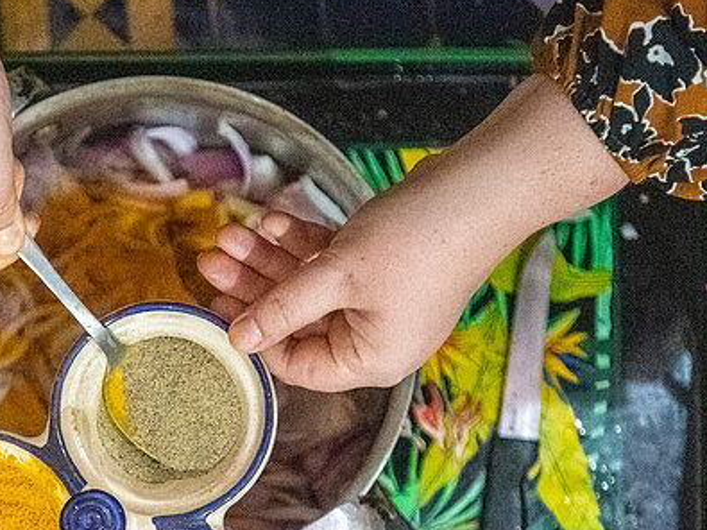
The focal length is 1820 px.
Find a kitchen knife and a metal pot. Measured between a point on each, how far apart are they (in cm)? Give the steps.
Kitchen knife: at (509, 475), depth: about 88.1 cm
Metal pot: at (195, 115), depth: about 85.4 cm
Difference across the image: about 22.7 cm
Depth difference = 88.1 - 85.4 = 2.7 cm
Total distance = sqrt(difference across the image^2 + depth difference^2) = sqrt(22.7^2 + 2.7^2) = 22.9 cm
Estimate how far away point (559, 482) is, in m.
0.887
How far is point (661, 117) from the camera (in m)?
0.728
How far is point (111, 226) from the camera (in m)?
0.853
